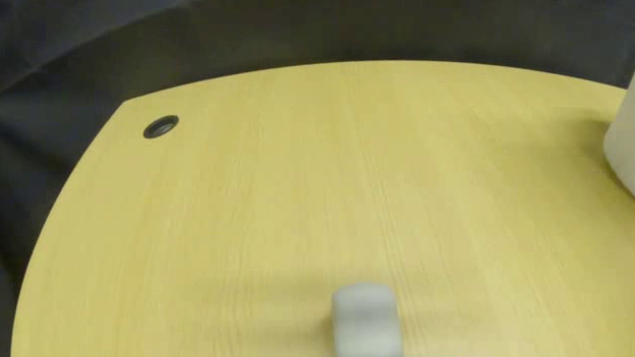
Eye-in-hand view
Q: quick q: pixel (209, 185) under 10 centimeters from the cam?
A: No.
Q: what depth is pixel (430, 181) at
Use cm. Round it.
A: 27 centimeters.
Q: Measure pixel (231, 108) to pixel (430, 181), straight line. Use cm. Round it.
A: 27 centimeters.
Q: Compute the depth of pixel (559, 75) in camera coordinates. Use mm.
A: 435 millimeters.
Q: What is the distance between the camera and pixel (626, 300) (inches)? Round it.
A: 6 inches.
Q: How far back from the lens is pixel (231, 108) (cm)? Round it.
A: 40 centimeters.
